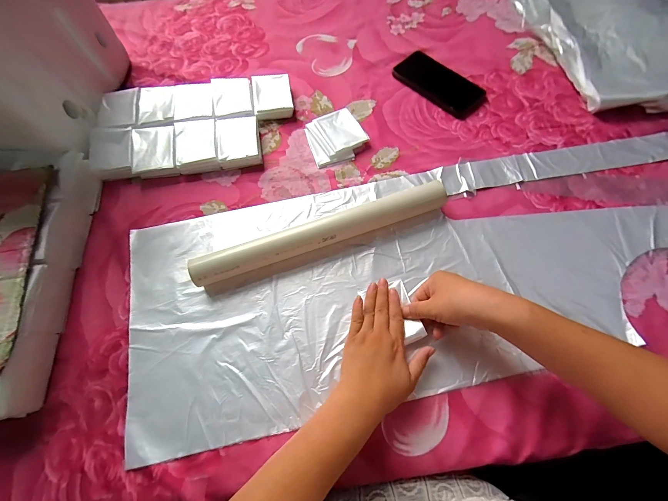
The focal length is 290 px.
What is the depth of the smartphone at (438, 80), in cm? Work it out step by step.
Edges: (401, 61), (478, 108)
Real size parallel to the image plane ≈ 16.5 cm
Apparent size = sqrt((478 - 401)^2 + (108 - 61)^2) = 90 px
Distance from the camera = focal length * real size / apparent size = 290 * 16.5 / 90 = 53.2 cm
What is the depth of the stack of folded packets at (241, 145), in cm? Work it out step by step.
Edges: (235, 117), (241, 168)
Real size parallel to the image plane ≈ 8.5 cm
Apparent size = sqrt((241 - 235)^2 + (168 - 117)^2) = 51 px
Distance from the camera = focal length * real size / apparent size = 290 * 8.5 / 51 = 48.3 cm
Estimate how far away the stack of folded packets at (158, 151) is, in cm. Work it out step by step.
Edges: (155, 127), (155, 177)
Real size parallel to the image plane ≈ 8.2 cm
Apparent size = 177 - 127 = 50 px
Distance from the camera = focal length * real size / apparent size = 290 * 8.2 / 50 = 47.6 cm
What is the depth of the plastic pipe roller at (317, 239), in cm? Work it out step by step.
Edges: (189, 276), (445, 193)
Real size parallel to the image plane ≈ 37.4 cm
Apparent size = sqrt((445 - 189)^2 + (276 - 193)^2) = 269 px
Distance from the camera = focal length * real size / apparent size = 290 * 37.4 / 269 = 40.3 cm
